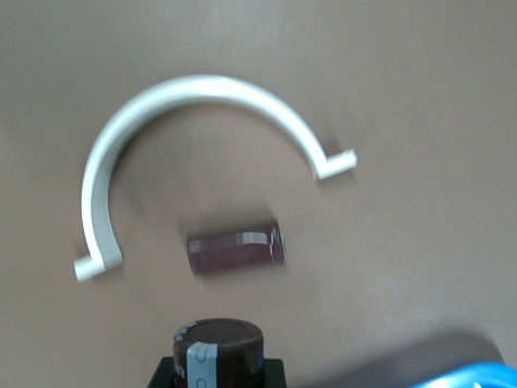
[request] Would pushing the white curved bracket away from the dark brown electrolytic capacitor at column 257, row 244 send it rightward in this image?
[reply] no
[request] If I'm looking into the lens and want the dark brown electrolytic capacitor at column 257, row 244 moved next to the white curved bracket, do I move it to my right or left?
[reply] right
